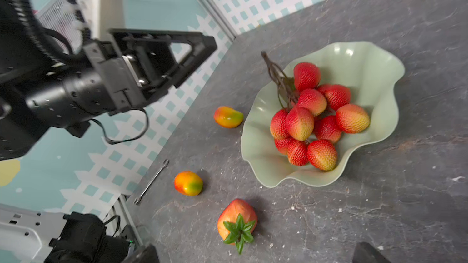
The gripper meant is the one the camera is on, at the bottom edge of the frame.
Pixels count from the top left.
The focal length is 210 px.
**Fingertips to the big orange-red strawberry at pixel (307,74): how far, in m?**
Roughly 0.251 m.

**Distance and direction, both horizontal and vertical, from the gripper's aim to the pale green fruit bowl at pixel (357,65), in m?**
Right: 0.146 m, up: 0.041 m.

**tcp to the pale green fruit bowl along the approach axis, how far
Report lengths in m.**
Roughly 0.243 m.

